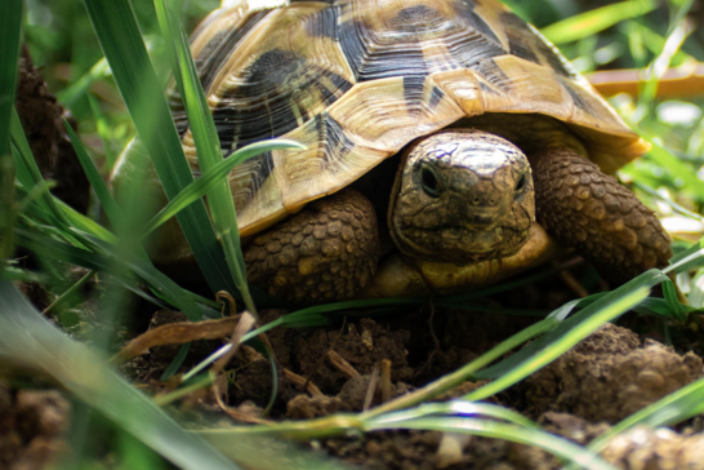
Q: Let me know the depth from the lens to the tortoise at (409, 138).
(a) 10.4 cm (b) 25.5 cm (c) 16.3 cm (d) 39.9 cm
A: (b)
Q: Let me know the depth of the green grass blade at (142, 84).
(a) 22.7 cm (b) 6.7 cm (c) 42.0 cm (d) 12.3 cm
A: (a)
